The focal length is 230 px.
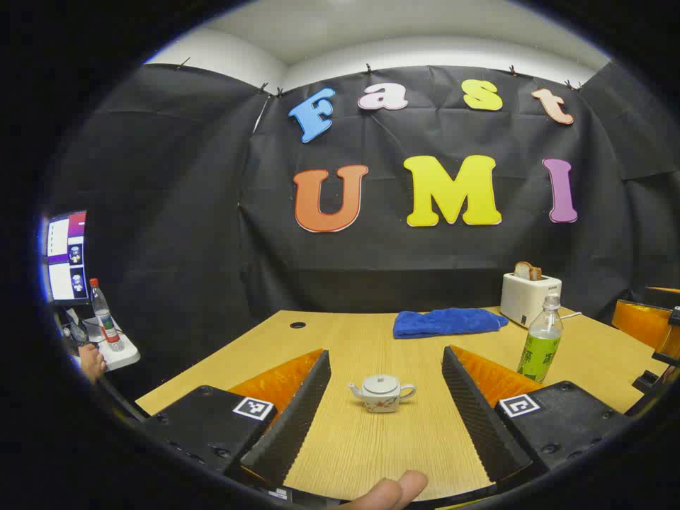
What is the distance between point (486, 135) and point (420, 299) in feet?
2.553

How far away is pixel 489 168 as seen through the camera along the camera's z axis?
632 mm

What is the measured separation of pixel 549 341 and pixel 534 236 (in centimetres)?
59.1

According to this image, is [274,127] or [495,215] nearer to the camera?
[495,215]

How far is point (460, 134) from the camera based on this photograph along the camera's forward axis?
67.1 cm

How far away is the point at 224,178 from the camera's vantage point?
0.867 metres

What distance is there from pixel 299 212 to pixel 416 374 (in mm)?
733

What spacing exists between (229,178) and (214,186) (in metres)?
0.094

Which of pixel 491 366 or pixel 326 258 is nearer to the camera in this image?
pixel 491 366

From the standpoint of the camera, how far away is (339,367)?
42.3 centimetres

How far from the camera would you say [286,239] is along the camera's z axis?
863 millimetres

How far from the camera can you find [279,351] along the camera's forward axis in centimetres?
50.1

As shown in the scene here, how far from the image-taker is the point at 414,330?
541 mm

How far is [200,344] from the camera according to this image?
0.698 m

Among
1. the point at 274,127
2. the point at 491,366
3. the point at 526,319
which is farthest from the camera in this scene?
the point at 274,127

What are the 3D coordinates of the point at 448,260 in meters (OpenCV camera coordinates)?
(0.355, 0.019, 0.680)

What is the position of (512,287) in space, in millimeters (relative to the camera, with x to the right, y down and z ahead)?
(490, 106, 506)
